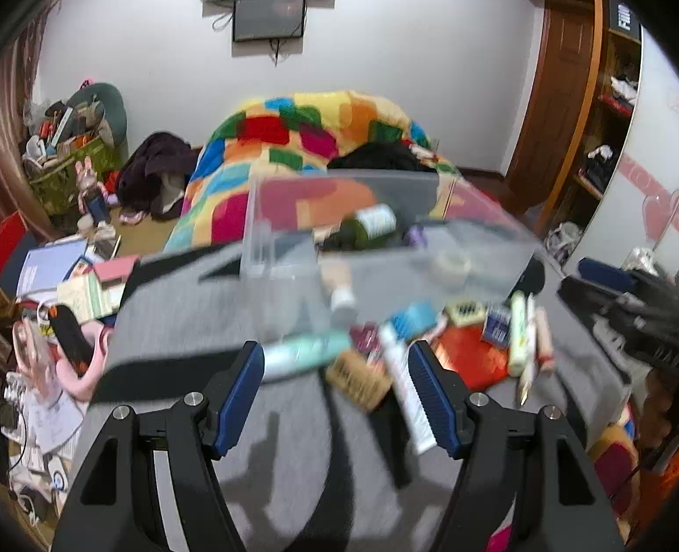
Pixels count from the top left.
Which is closest to the camera between the dark green bottle at pixel column 363, row 226 and the spot at column 323, row 134? Answer: The dark green bottle at pixel column 363, row 226.
ok so the spot at column 422, row 261 and the spot at column 209, row 222, which one is further away from the camera in this shot Answer: The spot at column 209, row 222.
Is the distance from the camera to the spot at column 459, row 419 smaller than the distance from the camera to the pale teal tube at pixel column 306, row 351? Answer: Yes.
Given 30 cm, is the spot at column 113, row 294 nearer the camera than that? Answer: No.
Depth-wise, which is further back, the spot at column 363, row 270 or the spot at column 409, row 93? Answer: The spot at column 409, row 93.
